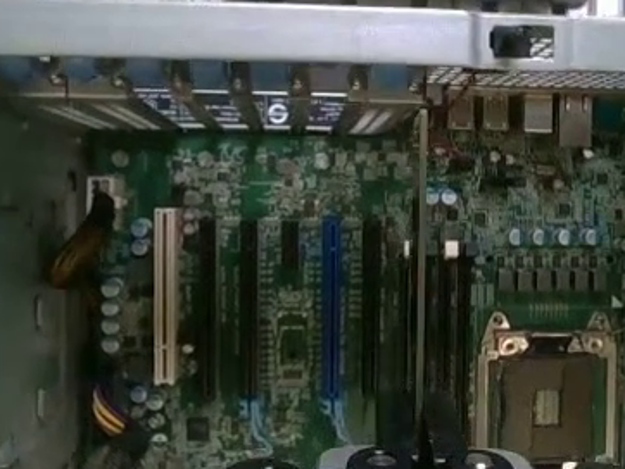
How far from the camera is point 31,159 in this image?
0.930 ft

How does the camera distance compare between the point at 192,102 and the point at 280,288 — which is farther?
the point at 280,288

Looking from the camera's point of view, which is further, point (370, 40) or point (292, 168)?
point (292, 168)

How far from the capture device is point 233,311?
0.352 metres

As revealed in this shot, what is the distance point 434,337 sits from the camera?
35.3 centimetres

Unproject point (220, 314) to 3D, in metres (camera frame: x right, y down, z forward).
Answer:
(-0.047, 0.041, 0.351)

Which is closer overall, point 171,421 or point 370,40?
point 370,40

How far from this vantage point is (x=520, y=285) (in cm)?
34.9

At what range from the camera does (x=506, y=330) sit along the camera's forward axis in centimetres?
35.4

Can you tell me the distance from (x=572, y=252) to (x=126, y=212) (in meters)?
0.233

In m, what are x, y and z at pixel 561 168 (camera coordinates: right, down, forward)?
(0.133, -0.035, 0.353)

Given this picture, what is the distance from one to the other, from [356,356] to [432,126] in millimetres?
125

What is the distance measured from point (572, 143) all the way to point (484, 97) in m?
0.049

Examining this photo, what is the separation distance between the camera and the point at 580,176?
35.4 centimetres

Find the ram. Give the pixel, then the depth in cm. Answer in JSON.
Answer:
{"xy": [448, 311], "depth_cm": 35.3}

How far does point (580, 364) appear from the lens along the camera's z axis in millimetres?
359

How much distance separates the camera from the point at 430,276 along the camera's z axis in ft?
1.152

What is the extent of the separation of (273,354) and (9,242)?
14.3 centimetres
